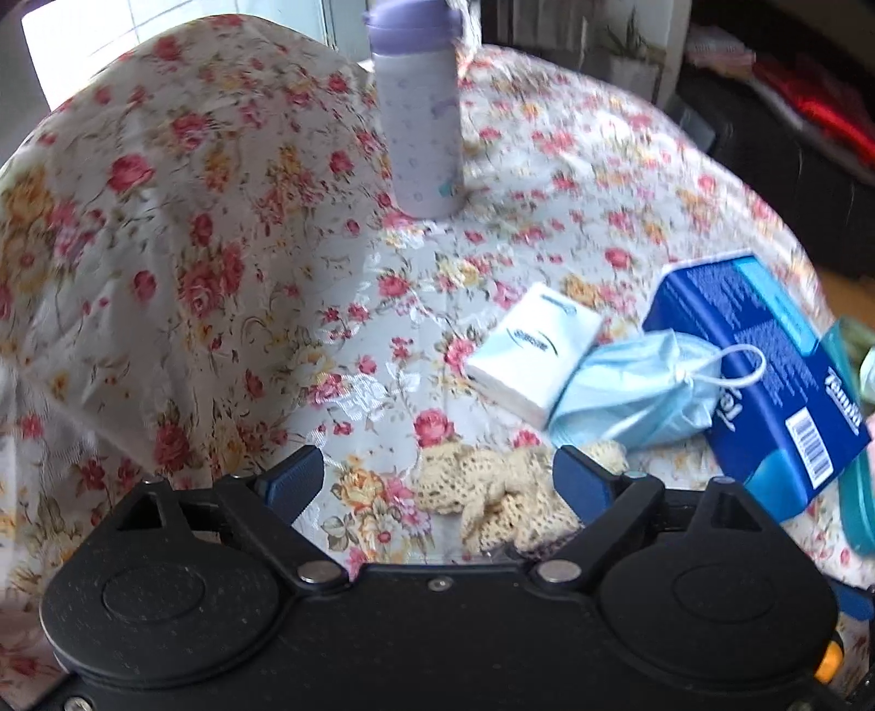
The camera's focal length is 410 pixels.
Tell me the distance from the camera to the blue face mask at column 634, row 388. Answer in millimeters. 177
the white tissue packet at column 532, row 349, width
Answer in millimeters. 50
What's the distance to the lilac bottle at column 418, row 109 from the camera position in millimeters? 253
